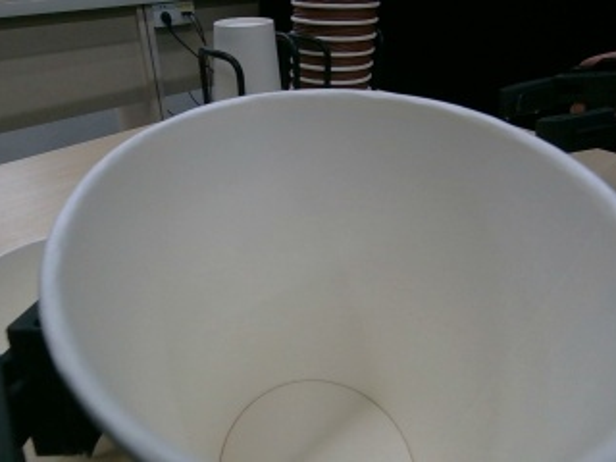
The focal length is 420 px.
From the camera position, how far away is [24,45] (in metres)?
1.303

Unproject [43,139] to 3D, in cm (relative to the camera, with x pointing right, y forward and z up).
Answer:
(-103.8, 156.3, 35.9)

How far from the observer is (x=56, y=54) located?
1.373m

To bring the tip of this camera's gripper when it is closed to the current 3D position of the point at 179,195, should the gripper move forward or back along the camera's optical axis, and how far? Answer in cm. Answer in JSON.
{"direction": "back", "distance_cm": 1.9}

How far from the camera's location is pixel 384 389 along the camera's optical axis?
0.484ft

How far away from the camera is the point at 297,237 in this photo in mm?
128

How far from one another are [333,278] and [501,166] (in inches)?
2.48

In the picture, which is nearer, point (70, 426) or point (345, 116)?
point (70, 426)

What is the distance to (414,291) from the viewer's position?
0.122 meters

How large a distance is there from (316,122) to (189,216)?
40 millimetres

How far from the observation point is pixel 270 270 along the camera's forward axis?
0.430ft

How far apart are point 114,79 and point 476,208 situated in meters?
1.725

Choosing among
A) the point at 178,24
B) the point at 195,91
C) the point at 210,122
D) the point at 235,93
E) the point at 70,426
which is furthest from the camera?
the point at 195,91

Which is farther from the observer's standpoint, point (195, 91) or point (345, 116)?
point (195, 91)

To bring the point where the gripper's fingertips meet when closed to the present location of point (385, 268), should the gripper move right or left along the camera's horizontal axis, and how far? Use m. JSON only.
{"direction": "right", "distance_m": 0.021}

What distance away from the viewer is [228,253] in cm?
11.6

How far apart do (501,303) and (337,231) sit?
49 mm

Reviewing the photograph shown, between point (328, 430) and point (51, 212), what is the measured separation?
35.0 centimetres

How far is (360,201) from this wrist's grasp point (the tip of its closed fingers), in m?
0.021

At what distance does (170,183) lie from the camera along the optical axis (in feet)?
0.303

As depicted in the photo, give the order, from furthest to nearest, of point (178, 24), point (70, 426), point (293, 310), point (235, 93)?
point (178, 24) → point (235, 93) → point (293, 310) → point (70, 426)

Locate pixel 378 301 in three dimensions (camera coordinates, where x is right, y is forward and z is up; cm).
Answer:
(2.2, 13.4, -2.2)

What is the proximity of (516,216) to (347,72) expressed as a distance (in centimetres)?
36.5

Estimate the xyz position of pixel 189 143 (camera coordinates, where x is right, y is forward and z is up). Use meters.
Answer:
(-0.027, 0.095, 0.020)

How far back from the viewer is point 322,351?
0.155 metres

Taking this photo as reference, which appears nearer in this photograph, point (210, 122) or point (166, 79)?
point (210, 122)

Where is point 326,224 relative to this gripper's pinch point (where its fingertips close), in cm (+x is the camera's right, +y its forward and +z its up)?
(0.3, 1.3, 1.0)
